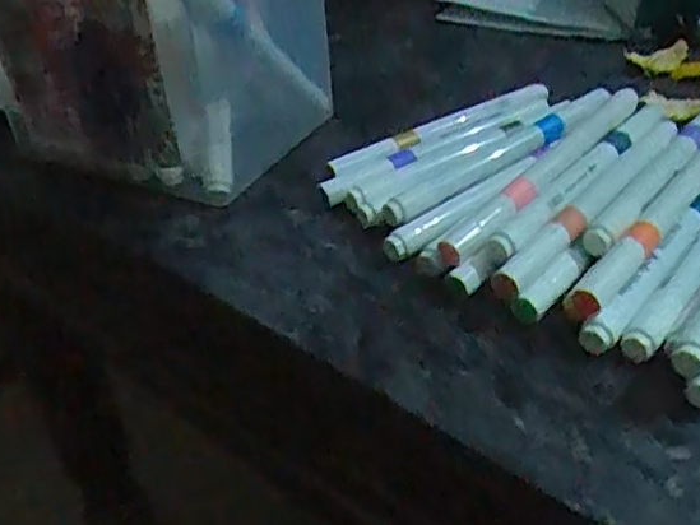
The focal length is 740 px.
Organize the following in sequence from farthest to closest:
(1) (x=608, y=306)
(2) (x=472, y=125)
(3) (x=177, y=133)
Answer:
(2) (x=472, y=125) > (3) (x=177, y=133) > (1) (x=608, y=306)

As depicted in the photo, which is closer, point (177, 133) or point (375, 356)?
point (375, 356)

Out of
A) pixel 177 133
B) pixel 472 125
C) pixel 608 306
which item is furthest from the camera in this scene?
pixel 472 125

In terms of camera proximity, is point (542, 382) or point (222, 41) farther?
point (222, 41)

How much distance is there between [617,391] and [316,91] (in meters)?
0.220

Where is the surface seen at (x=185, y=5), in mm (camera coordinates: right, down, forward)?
(-62, -98, 285)

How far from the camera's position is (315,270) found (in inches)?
11.39

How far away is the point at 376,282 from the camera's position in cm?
28.2

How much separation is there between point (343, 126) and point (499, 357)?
0.195 m

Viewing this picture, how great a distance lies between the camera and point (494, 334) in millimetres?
255

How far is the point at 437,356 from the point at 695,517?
0.092 m

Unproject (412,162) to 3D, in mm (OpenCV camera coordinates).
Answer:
(29, -46, 339)

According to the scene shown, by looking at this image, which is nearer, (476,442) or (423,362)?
(476,442)

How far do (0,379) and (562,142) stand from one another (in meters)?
0.839

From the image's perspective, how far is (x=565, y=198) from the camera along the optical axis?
28.6cm

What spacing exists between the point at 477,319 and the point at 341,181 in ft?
0.320

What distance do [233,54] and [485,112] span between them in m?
0.126

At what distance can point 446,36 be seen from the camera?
0.530 meters

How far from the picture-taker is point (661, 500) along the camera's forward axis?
20.0 cm

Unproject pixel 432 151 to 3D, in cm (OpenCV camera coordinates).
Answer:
(3.9, -5.2, 34.6)

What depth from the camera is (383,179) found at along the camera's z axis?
0.327 meters

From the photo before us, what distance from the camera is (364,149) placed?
345 mm

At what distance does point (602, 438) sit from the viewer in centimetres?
21.7
